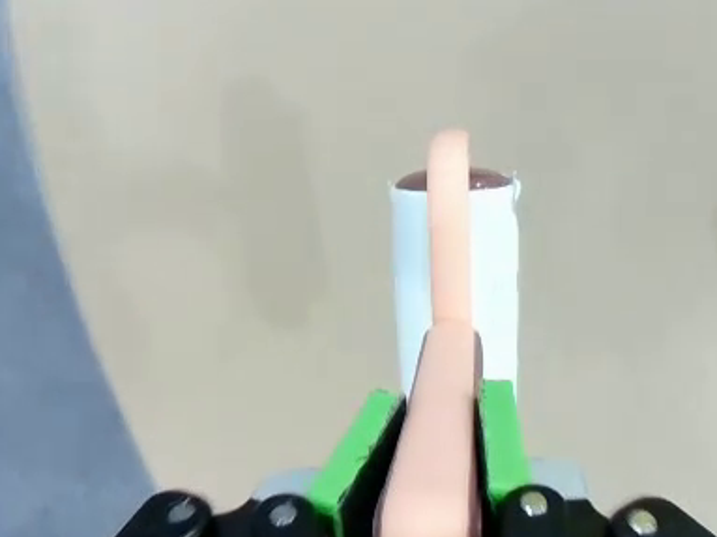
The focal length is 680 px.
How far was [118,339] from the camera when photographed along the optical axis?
39.9 cm

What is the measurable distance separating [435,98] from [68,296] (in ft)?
2.995

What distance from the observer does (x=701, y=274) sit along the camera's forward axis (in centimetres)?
50.6

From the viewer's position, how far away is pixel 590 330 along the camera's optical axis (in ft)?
1.557

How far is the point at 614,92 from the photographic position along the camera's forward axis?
1.664 ft

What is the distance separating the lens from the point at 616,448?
18.44 inches

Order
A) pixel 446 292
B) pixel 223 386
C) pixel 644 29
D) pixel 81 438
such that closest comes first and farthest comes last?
pixel 446 292 → pixel 223 386 → pixel 644 29 → pixel 81 438

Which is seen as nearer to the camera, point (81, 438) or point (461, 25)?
point (461, 25)

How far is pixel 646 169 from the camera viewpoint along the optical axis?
506 mm

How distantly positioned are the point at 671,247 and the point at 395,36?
0.889 ft

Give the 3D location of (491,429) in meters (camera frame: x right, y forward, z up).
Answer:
(0.026, 0.131, -0.032)

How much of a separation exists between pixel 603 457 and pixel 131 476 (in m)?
0.923

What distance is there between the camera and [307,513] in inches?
4.14

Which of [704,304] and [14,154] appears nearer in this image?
[704,304]

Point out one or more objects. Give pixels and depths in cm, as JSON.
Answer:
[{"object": "white roller", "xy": [495, 274], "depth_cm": 20.4}, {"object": "table", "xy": [201, 156], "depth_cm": 42.3}]

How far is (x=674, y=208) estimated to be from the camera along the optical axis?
20.01 inches

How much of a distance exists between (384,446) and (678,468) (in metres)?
0.438

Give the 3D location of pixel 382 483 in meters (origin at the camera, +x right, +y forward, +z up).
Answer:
(0.004, 0.133, -0.044)
